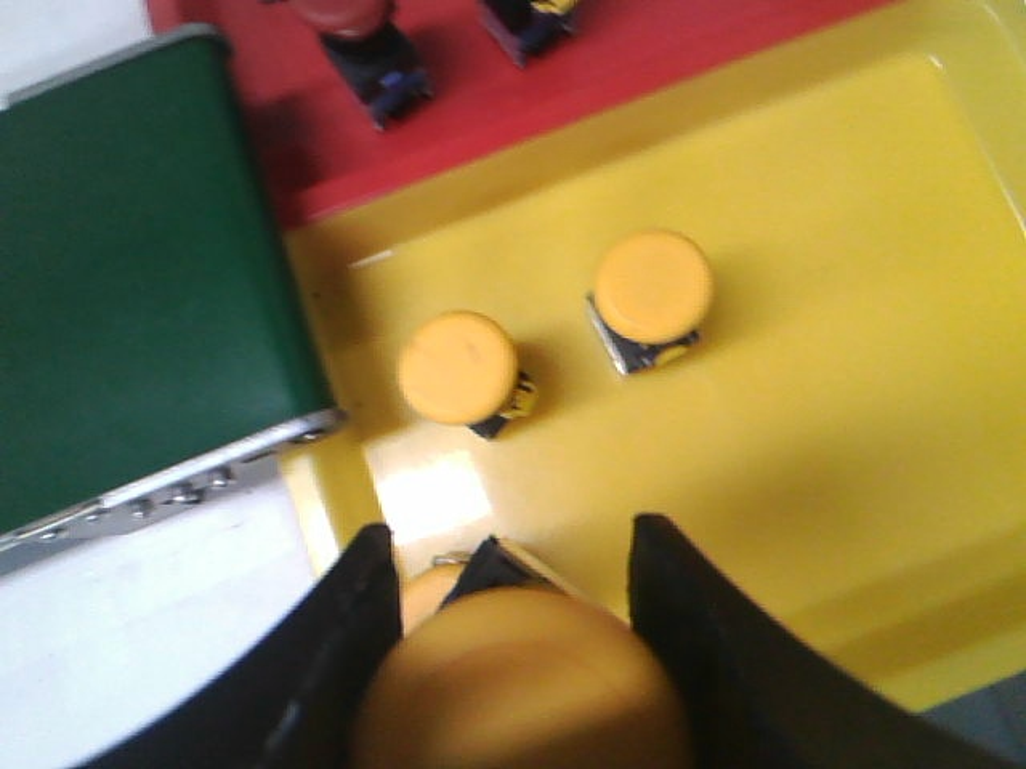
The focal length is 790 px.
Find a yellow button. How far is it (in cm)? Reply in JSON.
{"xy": [653, 284], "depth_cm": 25.2}
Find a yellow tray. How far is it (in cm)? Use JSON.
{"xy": [836, 441], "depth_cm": 31.1}
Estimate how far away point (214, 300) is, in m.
0.269
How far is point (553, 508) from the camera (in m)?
0.314
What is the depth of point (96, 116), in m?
0.283
